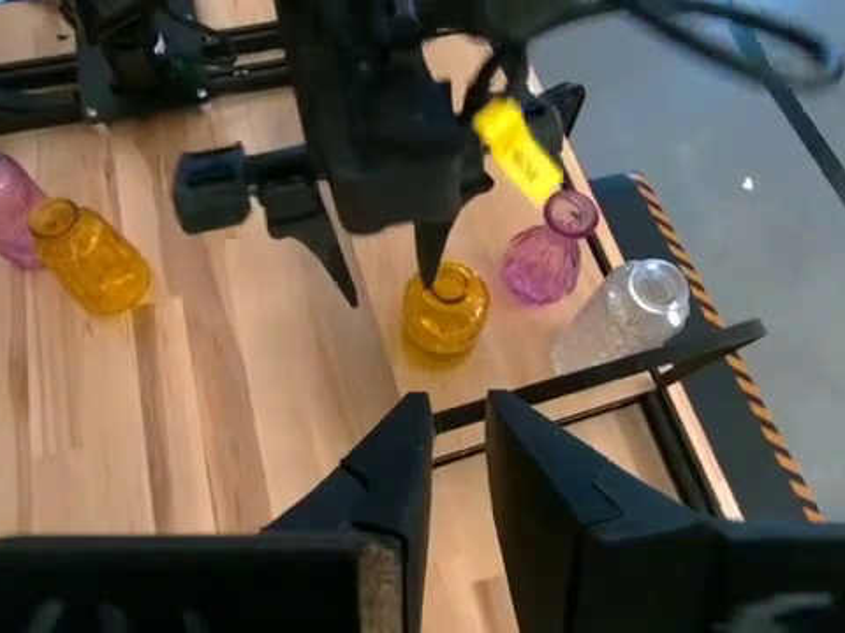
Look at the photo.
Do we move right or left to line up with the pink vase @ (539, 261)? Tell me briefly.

Hmm, right.

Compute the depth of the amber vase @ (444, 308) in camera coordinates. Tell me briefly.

Roughly 0.376 meters from the viewpoint.

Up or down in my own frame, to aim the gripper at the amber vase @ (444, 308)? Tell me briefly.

It's down.

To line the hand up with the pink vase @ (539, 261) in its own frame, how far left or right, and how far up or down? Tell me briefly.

Shift 0.087 meters to the right and 0.053 meters down.

